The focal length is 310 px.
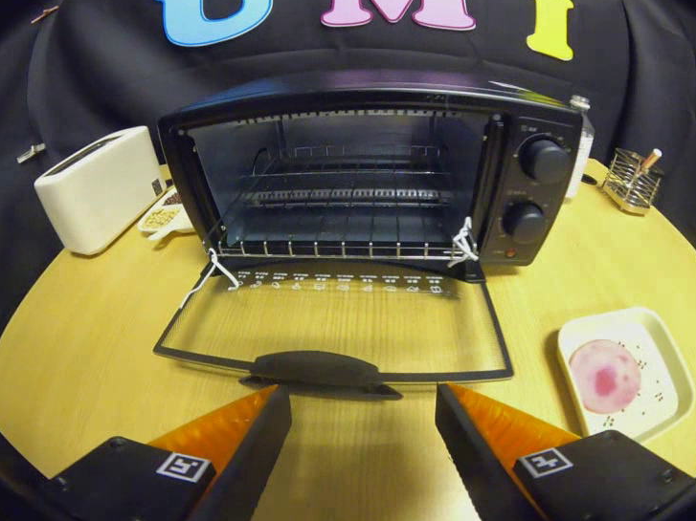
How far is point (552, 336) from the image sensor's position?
0.238 meters

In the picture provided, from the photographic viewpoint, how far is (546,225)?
246 mm

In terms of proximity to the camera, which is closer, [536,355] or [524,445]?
[524,445]

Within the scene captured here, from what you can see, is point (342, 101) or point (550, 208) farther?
point (550, 208)

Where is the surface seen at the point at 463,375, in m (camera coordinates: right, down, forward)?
(0.088, 0.100, 0.212)

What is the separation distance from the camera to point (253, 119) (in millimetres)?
196

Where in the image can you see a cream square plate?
(665, 351)

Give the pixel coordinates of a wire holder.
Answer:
(632, 182)

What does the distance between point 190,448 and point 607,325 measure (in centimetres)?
34.2

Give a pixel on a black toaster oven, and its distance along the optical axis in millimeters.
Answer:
(370, 169), 413 millimeters

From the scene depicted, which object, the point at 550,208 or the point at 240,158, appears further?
the point at 240,158

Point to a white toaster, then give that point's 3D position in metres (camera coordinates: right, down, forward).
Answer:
[100, 188], at (-0.352, -0.119, 0.329)

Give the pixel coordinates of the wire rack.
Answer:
[347,199]

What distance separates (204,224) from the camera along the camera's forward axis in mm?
278

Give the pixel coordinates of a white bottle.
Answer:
(581, 150)

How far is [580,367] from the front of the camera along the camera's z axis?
0.200 meters

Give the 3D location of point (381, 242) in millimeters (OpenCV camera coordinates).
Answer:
(29, -18, 275)

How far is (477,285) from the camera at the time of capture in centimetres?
29.6

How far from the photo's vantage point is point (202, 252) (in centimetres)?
36.2

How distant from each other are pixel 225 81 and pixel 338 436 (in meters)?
0.799

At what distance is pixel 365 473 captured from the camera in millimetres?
168

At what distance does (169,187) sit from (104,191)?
15.1cm

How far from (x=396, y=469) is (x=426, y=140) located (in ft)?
1.515
